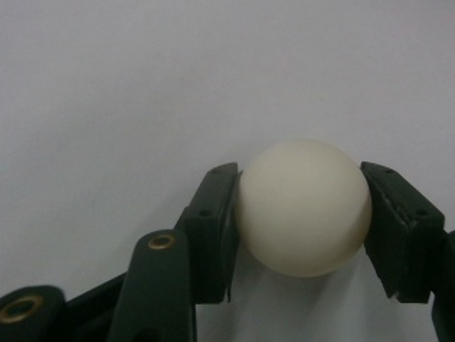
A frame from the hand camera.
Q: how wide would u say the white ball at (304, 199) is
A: 3.5 centimeters.
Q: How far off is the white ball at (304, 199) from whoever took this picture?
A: 7.5 centimeters.
